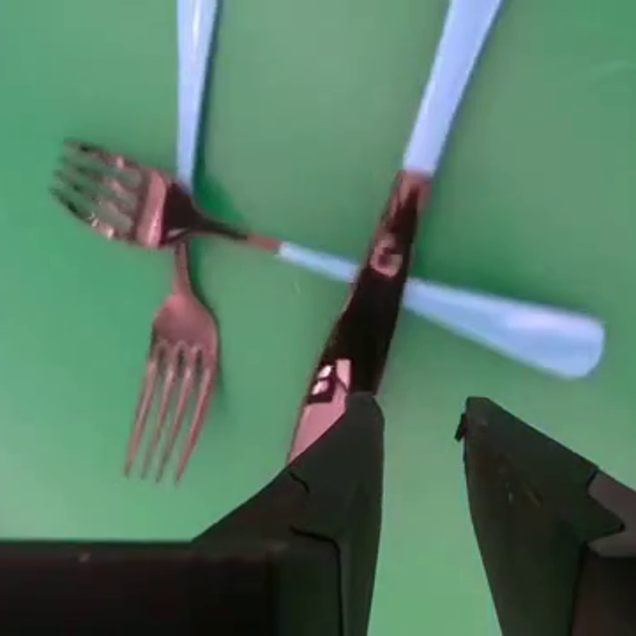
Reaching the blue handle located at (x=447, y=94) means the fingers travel 0.8 centimetres to the right, 6.0 centimetres up and 6.4 centimetres forward.
